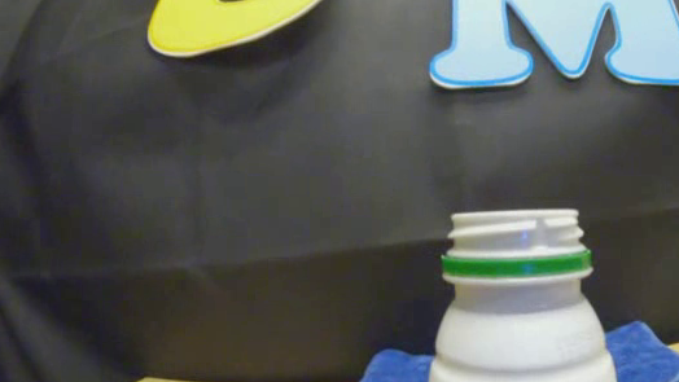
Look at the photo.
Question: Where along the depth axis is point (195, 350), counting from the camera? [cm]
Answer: 51

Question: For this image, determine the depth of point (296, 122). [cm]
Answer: 50

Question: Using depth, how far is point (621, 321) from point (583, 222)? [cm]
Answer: 15

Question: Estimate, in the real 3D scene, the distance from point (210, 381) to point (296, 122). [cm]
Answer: 40

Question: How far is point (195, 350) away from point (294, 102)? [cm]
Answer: 38

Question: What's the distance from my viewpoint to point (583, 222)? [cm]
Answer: 41

